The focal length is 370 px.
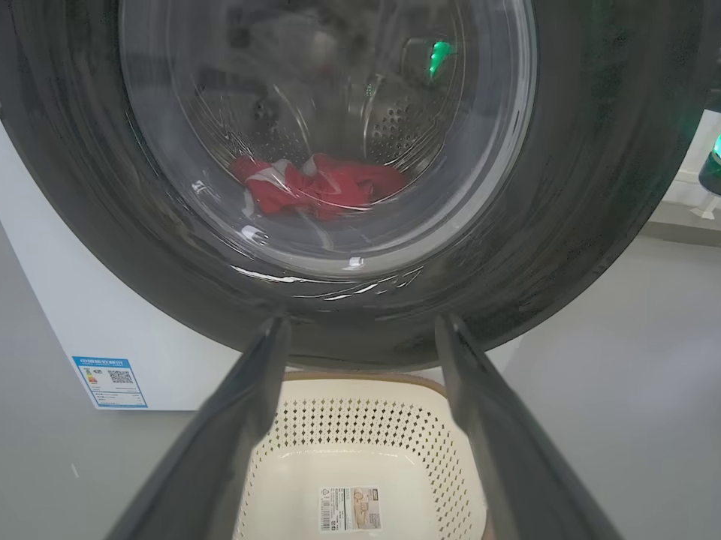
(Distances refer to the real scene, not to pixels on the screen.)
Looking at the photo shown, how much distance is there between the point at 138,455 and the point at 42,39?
1.628 feet

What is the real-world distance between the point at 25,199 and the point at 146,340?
20.2cm

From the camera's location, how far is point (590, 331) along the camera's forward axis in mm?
825

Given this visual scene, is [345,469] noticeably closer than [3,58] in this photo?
No

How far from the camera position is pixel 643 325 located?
33.86 inches

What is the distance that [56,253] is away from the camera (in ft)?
1.23

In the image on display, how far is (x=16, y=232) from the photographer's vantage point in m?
0.36

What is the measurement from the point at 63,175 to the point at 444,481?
524 millimetres

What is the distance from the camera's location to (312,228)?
407mm

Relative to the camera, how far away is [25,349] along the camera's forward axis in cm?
60.9

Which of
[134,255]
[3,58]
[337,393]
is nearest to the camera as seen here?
[3,58]

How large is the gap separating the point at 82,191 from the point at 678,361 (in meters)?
1.08

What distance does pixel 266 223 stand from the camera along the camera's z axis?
1.295ft

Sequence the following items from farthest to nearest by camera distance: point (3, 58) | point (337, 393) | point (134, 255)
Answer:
point (337, 393) → point (134, 255) → point (3, 58)

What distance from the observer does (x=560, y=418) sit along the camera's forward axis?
62.8 cm

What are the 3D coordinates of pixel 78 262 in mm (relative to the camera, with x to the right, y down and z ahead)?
(-294, -7, 383)

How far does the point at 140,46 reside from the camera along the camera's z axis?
11.14 inches

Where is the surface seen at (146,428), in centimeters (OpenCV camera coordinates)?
(-30.8, 23.0, 53.5)

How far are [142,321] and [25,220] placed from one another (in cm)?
15.5

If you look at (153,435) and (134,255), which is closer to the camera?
(134,255)

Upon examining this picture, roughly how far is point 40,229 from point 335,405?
39.0cm

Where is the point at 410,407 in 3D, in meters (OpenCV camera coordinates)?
(0.069, 0.191, 0.509)

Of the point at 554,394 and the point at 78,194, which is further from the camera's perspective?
the point at 554,394
